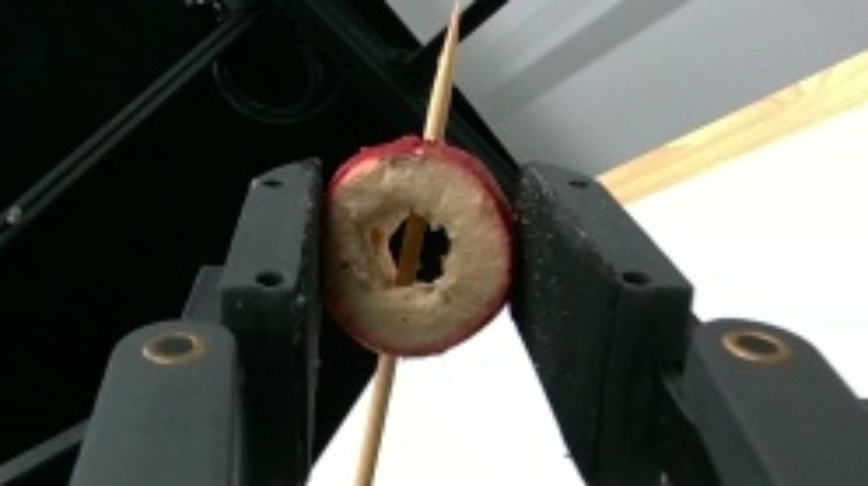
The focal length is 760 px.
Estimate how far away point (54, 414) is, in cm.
119.0
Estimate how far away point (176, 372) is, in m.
0.066
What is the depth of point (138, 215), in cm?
135.3
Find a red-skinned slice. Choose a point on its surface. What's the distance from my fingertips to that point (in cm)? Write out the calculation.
Where the fingertips would meet: at (418, 228), depth ~ 11.2 cm
Red-skinned slice: at (407, 176), depth ~ 10.4 cm
Forward = object depth - fingertip depth = 10.4 - 11.2 = -0.8 cm
Right of the fingertips ~ -0.2 cm
Down from the fingertips ~ -0.8 cm
Total distance = sqrt(forward**2 + right**2 + down**2) = sqrt((-0.8)**2 + (-0.2)**2 + (-0.8)**2) = 1.1 cm
